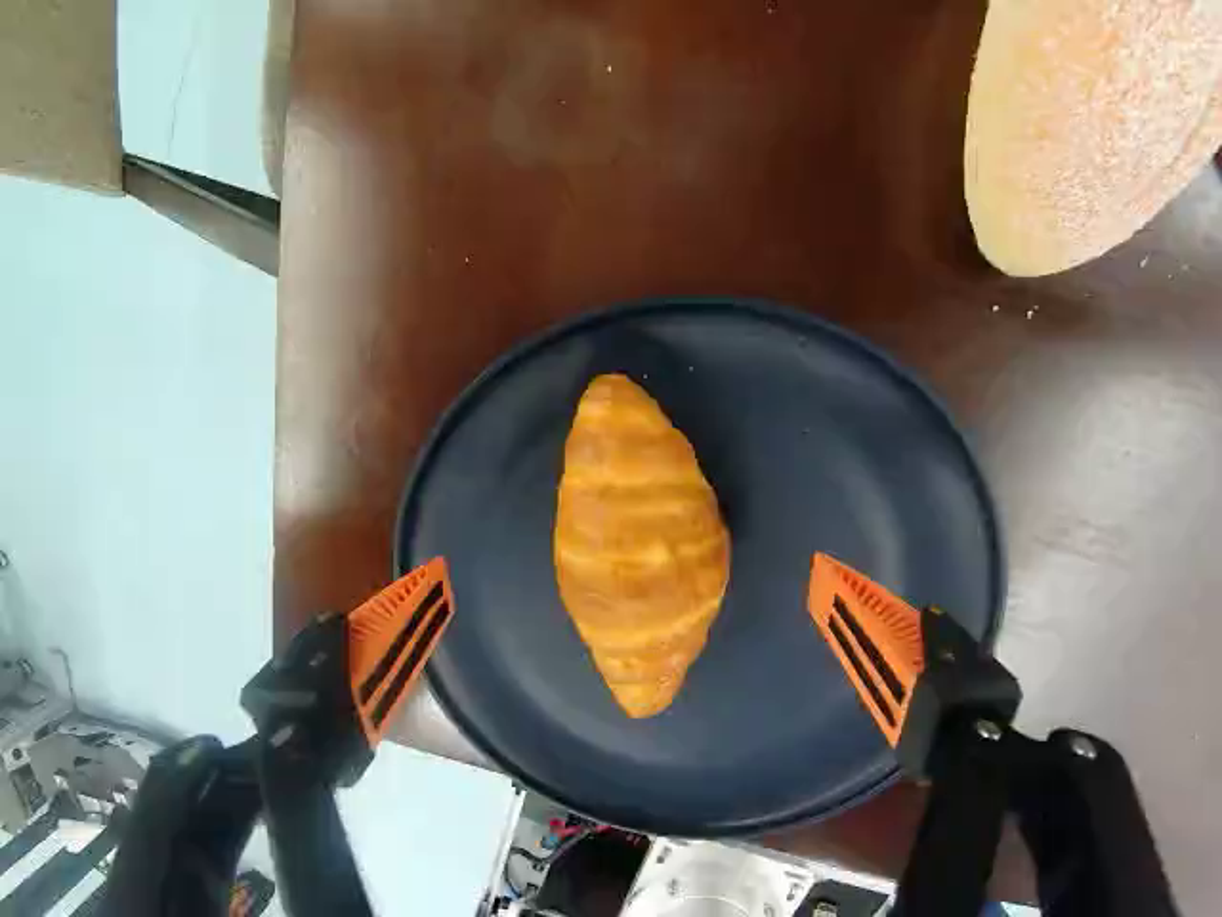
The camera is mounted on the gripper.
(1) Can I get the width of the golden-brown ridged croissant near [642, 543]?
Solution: The golden-brown ridged croissant near [642, 543] measures 0.064m across.
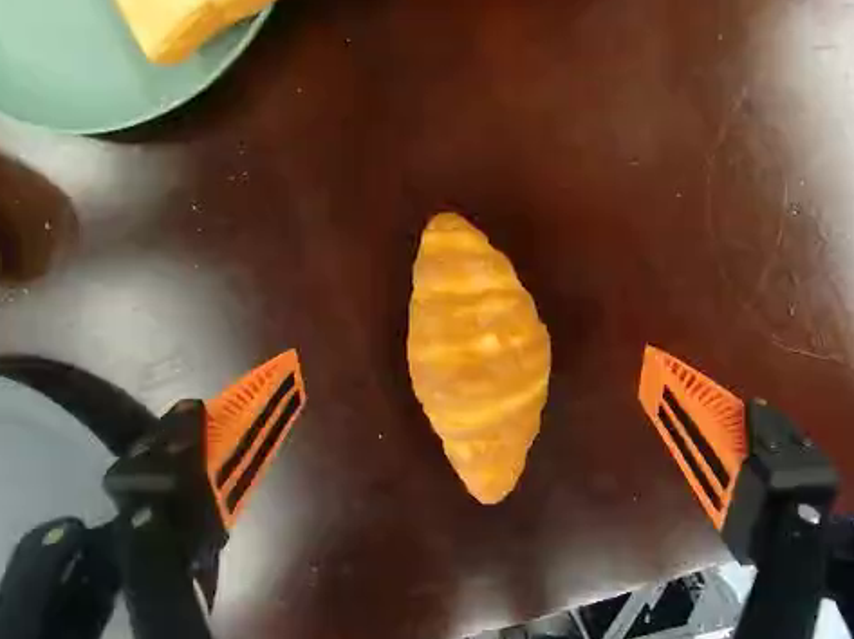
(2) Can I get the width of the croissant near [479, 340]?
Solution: The croissant near [479, 340] measures 0.066m across.
